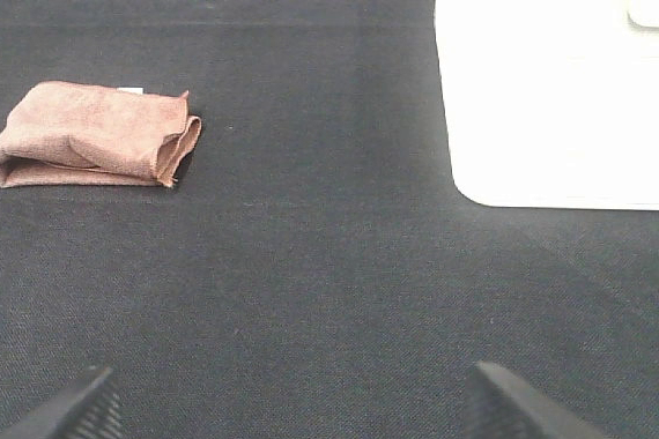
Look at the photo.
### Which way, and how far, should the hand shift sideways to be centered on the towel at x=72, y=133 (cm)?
Left: 17.3 cm.

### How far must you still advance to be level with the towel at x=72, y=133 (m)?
0.393 m.

